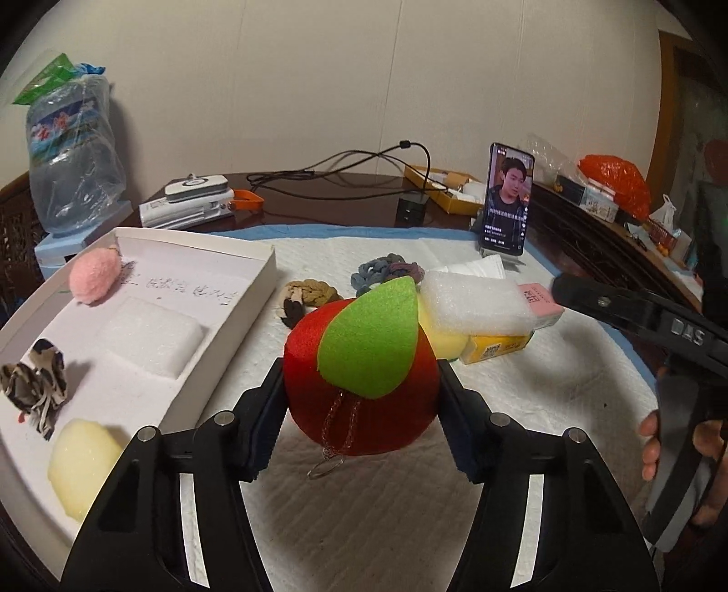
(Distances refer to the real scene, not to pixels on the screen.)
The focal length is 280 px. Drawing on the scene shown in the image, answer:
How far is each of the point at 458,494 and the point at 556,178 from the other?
983 millimetres

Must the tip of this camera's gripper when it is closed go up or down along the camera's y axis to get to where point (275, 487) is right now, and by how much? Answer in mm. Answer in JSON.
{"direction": "down", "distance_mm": 67}

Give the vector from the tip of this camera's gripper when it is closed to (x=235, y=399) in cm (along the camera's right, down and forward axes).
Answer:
(-8.1, 3.1, 3.0)

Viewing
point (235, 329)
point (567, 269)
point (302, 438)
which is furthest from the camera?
point (567, 269)

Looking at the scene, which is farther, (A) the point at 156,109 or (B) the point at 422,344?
(A) the point at 156,109

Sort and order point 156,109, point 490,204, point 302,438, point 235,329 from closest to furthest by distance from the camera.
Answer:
point 302,438 → point 235,329 → point 490,204 → point 156,109

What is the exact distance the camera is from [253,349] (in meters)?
0.20

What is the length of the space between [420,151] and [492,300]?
0.65 meters

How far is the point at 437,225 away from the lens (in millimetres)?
437

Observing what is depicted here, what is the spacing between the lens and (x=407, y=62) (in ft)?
1.73

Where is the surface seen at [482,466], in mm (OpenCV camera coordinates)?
(33, 46, 61)

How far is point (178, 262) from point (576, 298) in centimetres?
35.1

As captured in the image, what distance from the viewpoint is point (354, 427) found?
9.0 centimetres

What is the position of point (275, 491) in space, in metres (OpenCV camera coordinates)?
(-0.045, 0.103, 0.118)

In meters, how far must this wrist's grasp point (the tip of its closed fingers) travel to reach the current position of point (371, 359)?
0.05

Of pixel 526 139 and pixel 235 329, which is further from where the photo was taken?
pixel 526 139

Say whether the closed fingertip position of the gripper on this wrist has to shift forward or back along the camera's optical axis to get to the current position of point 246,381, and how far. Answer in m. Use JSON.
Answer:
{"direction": "forward", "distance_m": 0.043}

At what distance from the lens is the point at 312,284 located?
233mm

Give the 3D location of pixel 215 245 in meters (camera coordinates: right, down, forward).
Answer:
(-0.145, -0.052, 0.250)

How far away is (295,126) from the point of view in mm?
599

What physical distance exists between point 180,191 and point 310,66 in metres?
0.47

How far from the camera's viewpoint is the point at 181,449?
0.206 ft

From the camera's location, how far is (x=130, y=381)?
14.6 centimetres

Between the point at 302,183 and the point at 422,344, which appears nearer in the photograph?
the point at 422,344

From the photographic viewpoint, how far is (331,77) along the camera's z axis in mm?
534

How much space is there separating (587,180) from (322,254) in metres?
0.89

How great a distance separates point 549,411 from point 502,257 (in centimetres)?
23.3
